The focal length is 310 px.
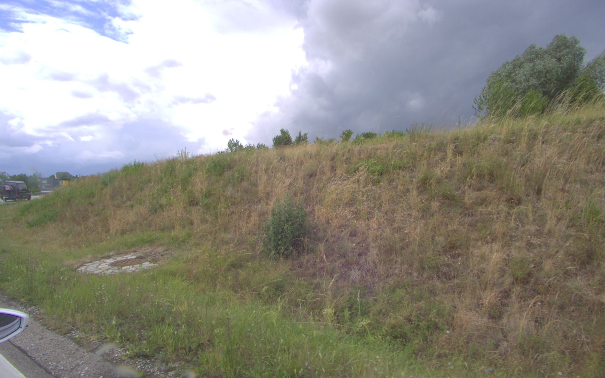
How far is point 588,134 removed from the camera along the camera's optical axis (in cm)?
679

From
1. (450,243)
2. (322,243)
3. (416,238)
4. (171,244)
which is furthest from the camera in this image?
(171,244)

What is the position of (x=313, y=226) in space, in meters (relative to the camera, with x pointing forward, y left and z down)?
(6.57, -0.22, 0.64)

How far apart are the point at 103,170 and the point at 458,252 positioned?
2437cm

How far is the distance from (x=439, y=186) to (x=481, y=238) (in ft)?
5.15

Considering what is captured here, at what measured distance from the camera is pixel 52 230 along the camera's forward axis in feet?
44.6

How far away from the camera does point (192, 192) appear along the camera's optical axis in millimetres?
10399

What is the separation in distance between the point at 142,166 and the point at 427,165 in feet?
50.1

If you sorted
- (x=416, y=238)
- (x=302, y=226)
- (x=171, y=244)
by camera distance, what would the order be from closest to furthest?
1. (x=416, y=238)
2. (x=302, y=226)
3. (x=171, y=244)

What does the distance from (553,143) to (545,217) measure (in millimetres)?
2494

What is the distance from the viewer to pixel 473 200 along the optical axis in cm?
617

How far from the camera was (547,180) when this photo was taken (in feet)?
19.1

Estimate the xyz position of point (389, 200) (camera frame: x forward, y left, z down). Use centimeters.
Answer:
(702, -197, 12)

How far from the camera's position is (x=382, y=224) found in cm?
642

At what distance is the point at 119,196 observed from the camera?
14.7 m

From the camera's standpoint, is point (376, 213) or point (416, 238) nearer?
point (416, 238)

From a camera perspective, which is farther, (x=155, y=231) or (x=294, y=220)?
(x=155, y=231)

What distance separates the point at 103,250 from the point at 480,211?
9.04m

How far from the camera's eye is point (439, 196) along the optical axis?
663 cm

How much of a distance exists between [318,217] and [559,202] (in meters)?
4.58

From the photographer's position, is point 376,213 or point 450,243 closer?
point 450,243

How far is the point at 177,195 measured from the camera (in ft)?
38.1

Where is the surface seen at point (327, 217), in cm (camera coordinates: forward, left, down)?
(724, -58, 51)
